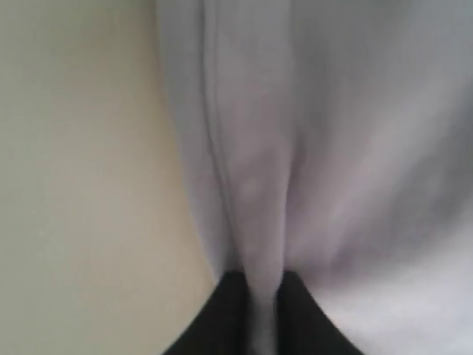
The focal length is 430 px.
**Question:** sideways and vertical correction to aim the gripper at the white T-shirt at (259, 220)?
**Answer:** Left: 0.1 centimeters; up: 2.5 centimeters.

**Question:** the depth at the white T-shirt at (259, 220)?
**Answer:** 11.5 centimeters.

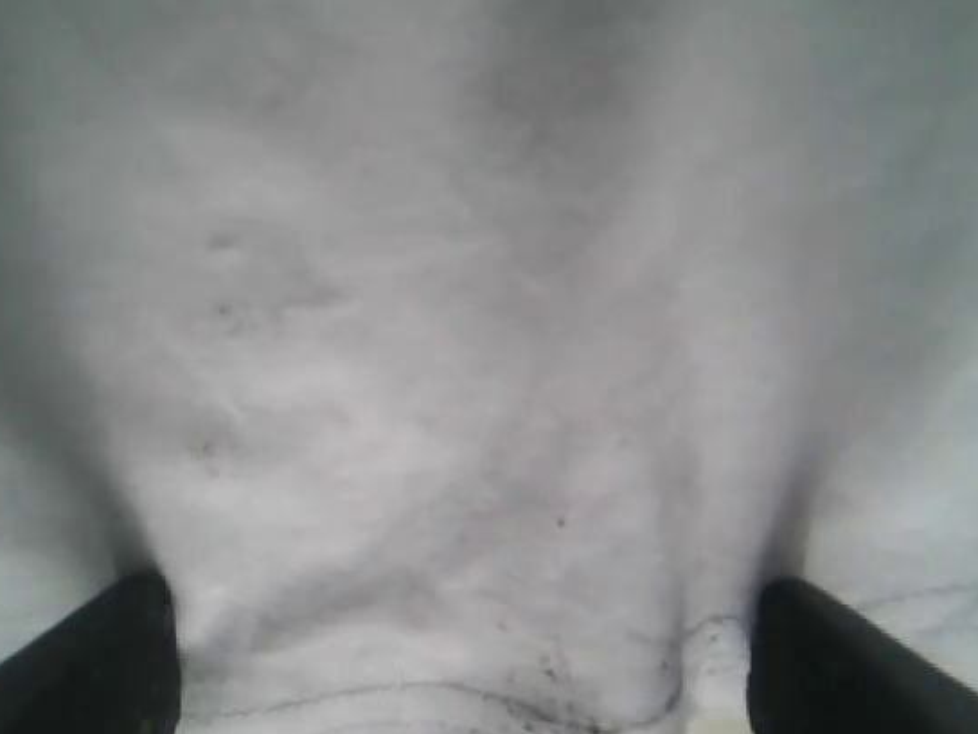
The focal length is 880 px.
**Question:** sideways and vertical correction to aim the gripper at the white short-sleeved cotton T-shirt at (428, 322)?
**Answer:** Left: 0.5 centimeters; up: 4.7 centimeters.

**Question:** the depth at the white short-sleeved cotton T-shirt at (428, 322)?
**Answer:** 10.0 centimeters.

